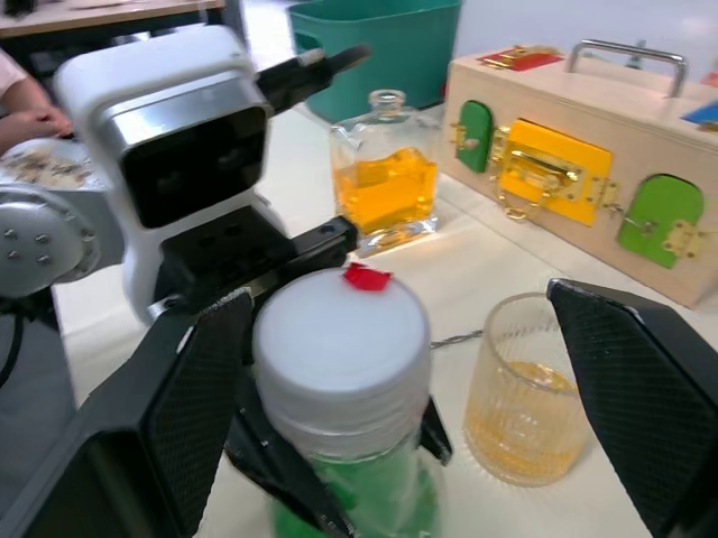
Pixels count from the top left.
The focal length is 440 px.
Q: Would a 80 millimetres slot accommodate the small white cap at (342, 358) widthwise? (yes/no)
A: Yes
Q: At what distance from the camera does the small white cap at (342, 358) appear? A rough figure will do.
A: About 0.10 metres
